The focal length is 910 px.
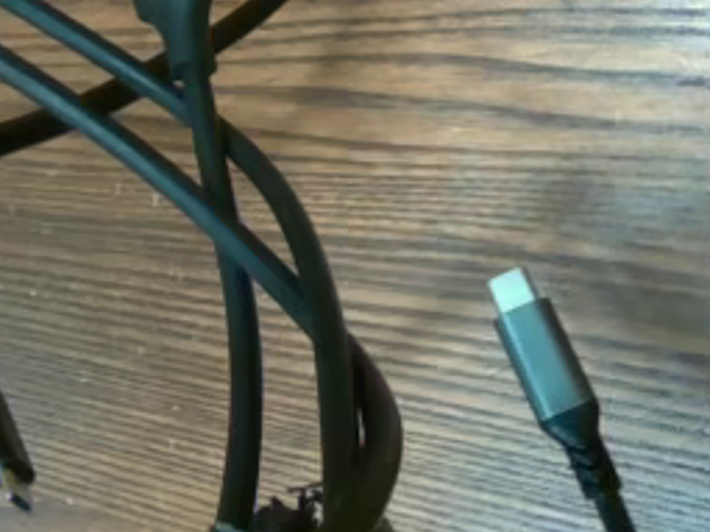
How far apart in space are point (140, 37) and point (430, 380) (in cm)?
11.2

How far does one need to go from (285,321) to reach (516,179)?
0.069 m

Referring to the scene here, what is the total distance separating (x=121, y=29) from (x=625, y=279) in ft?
0.456

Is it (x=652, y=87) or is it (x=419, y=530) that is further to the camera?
(x=419, y=530)

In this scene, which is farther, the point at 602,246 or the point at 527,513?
the point at 527,513

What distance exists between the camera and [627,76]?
0.176m

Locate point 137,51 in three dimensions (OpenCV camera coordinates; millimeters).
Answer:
(-56, -55, 228)

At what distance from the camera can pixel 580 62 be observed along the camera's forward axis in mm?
179

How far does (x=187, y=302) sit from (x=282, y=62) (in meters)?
0.069

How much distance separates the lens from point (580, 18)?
0.178 m

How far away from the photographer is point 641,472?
0.629 ft

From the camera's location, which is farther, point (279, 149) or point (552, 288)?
point (279, 149)

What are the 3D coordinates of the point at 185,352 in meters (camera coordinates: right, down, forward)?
(-0.045, 0.023, 0.242)

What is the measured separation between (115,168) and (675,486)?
157 millimetres

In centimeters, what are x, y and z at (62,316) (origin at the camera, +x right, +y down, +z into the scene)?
(-8.4, 1.4, 26.0)

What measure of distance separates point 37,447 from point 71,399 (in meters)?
0.024

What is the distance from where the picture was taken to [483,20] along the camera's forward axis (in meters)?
0.187

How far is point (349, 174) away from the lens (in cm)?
20.8

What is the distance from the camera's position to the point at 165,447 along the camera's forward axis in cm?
25.2

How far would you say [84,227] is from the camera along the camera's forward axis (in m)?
0.249

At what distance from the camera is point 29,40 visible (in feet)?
0.801
